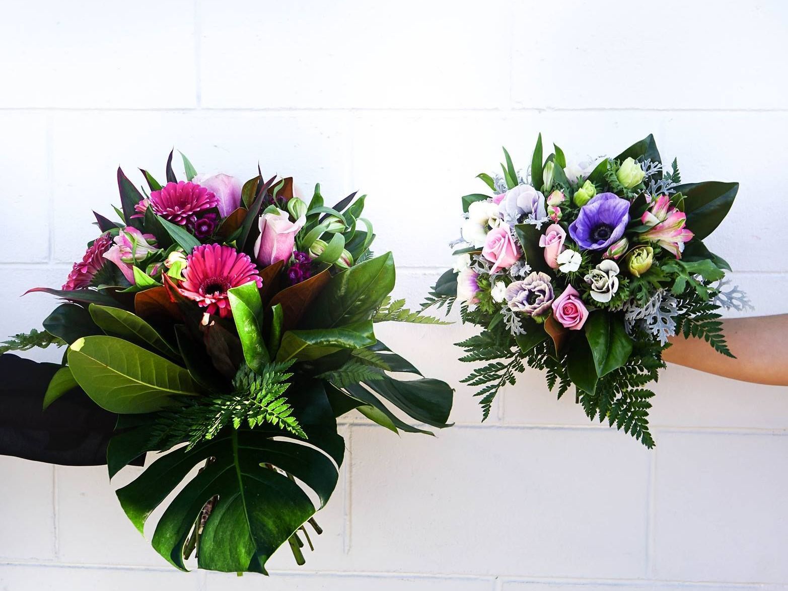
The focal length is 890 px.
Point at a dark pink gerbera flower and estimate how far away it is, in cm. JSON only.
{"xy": [216, 276], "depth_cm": 95.3}
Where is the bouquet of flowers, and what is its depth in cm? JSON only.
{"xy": [588, 276], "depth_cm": 99.9}
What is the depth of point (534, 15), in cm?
127.8
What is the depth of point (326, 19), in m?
1.290
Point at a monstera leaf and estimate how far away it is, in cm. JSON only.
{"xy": [235, 486], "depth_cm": 96.0}
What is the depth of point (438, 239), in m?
1.311
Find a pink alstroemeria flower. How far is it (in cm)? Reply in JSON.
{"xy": [666, 226], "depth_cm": 99.5}
